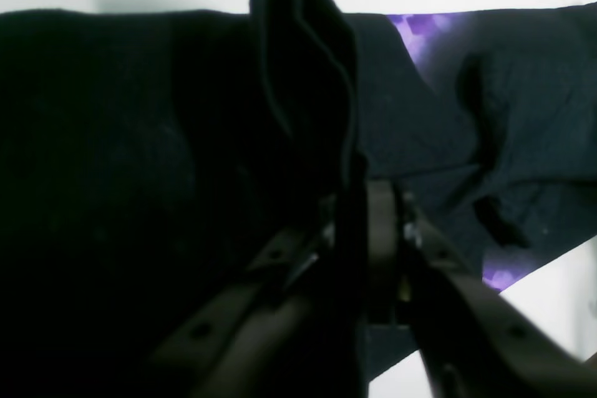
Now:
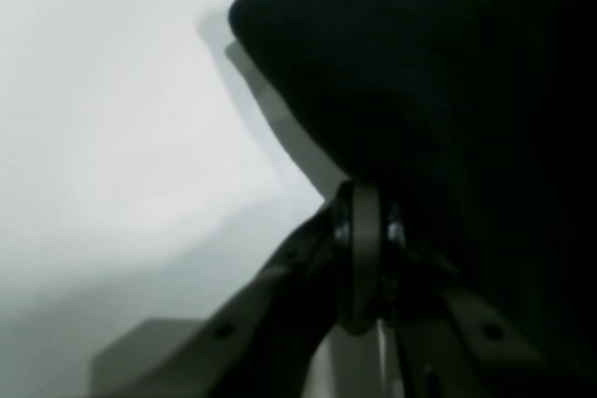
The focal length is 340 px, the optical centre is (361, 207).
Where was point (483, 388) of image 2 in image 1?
on the gripper
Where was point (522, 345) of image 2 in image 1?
on the gripper
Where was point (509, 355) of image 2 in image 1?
on the gripper
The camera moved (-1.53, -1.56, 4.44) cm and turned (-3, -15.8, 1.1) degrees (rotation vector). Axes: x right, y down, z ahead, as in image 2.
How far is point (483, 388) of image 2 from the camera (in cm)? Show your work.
Same point in image 1: it moves with the camera, so can't triangulate
Depth ≈ 5.2 cm
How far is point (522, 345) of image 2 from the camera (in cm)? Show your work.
Same point in image 1: it moves with the camera, so can't triangulate
Depth ≈ 5.8 cm
